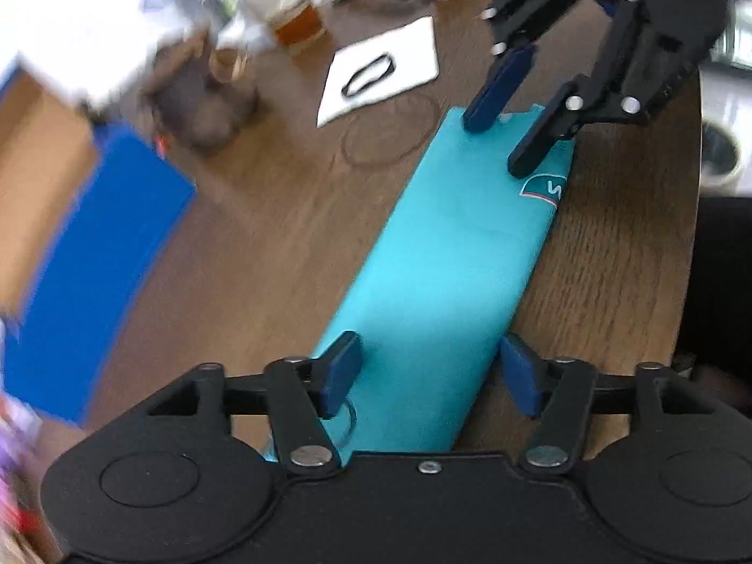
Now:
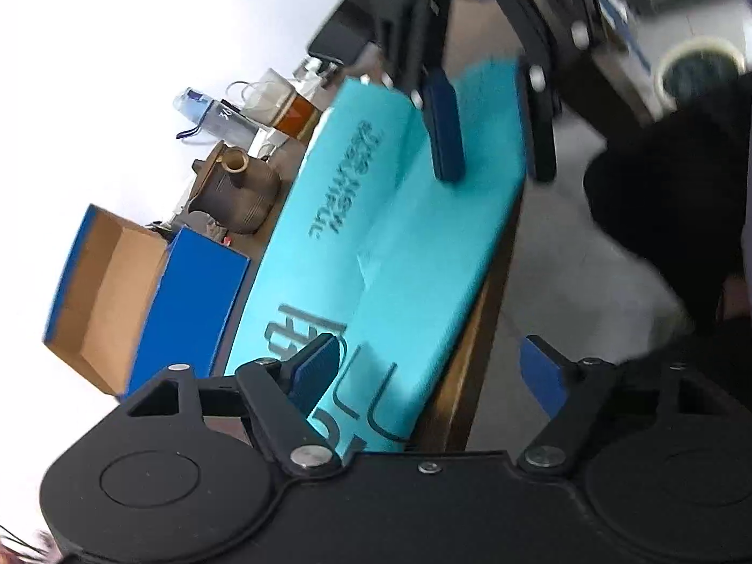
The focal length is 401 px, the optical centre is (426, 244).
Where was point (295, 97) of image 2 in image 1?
[308, 5]
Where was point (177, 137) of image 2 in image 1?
[141, 7]
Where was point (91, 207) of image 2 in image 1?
[19, 66]
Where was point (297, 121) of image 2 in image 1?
[295, 33]
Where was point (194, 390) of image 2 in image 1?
on the gripper
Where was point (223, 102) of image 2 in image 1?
out of view
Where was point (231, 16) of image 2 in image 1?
out of view
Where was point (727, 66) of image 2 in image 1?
[726, 150]
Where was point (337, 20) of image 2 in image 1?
out of view
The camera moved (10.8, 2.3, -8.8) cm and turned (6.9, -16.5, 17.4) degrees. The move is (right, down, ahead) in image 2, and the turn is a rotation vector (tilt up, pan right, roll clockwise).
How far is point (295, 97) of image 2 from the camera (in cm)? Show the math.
Same point in image 1: (308, 5)
Lens distortion: too large to triangulate
Estimated depth ≈ 53.9 cm
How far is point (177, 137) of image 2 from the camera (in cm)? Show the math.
Same point in image 1: (141, 7)
Lens distortion: too large to triangulate
Estimated depth ≈ 70.5 cm
